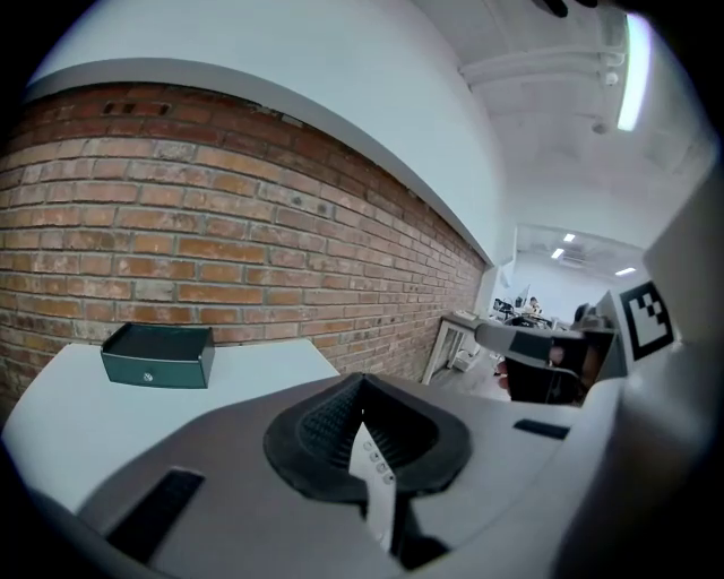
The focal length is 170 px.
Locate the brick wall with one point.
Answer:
(225,250)

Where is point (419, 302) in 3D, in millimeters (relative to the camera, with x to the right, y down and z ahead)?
(365, 87, 1061)

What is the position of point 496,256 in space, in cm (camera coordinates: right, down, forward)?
(183.9, -45.2, 198.0)

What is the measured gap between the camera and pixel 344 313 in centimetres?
68.0

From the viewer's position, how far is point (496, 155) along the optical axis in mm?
1414

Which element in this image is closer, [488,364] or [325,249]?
[325,249]

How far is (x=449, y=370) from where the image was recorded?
1887mm

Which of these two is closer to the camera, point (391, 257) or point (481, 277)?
point (391, 257)

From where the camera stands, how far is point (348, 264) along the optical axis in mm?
638

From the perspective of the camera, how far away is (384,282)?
79.3cm

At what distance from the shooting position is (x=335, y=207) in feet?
1.794

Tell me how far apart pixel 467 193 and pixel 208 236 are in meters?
1.326

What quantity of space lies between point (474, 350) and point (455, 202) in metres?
2.299

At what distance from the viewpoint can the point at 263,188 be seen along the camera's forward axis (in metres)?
0.391

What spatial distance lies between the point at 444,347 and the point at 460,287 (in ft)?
2.122

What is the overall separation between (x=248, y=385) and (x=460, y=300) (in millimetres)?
1885

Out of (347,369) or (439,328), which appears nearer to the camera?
(347,369)

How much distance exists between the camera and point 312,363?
1.524 ft
